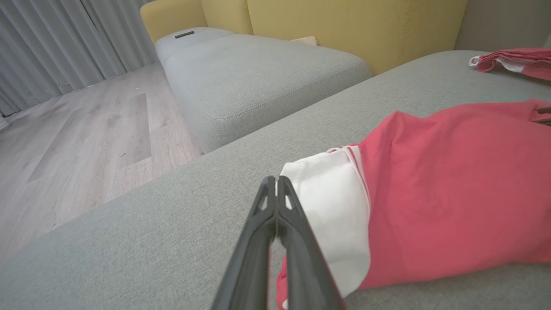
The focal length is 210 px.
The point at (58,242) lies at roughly 10 in from the camera.
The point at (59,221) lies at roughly 32 in from the camera.
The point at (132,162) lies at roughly 42 in from the camera.
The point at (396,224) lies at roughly 7 in from the camera.
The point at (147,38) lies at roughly 112 in from the camera.
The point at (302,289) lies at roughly 2 in from the camera.
